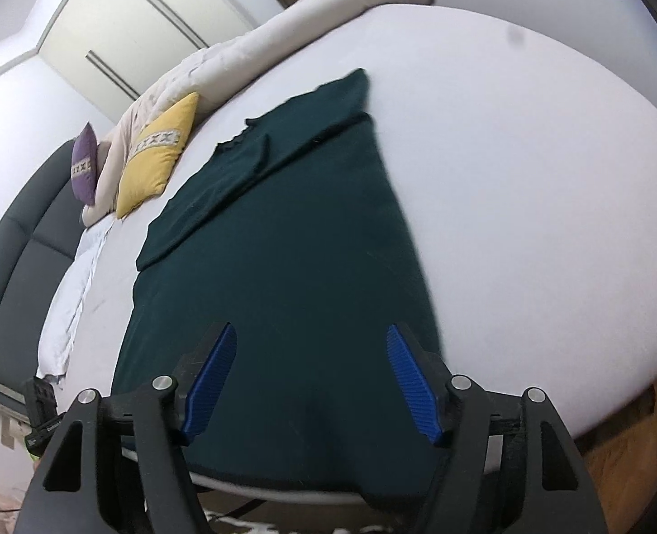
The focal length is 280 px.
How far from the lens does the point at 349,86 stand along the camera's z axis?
0.356 m

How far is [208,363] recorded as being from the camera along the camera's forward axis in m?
0.081

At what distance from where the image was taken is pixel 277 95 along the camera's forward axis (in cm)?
54.3

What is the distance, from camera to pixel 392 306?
0.580 ft

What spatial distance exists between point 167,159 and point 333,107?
29.52 inches

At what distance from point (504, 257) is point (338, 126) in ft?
0.812

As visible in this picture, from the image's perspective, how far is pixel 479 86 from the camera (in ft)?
0.724

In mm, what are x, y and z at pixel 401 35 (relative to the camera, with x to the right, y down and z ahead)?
(143, -428, 374)

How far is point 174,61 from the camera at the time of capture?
2021mm

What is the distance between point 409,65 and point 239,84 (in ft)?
2.620

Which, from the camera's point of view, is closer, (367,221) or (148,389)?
(148,389)

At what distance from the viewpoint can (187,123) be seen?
864 mm

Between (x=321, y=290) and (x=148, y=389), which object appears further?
(x=321, y=290)

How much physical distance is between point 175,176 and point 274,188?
621 millimetres

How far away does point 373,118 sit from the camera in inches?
11.41

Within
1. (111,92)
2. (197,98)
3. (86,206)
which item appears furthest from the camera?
(111,92)

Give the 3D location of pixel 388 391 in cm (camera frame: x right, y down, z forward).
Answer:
(3.6, 7.3, 15.0)
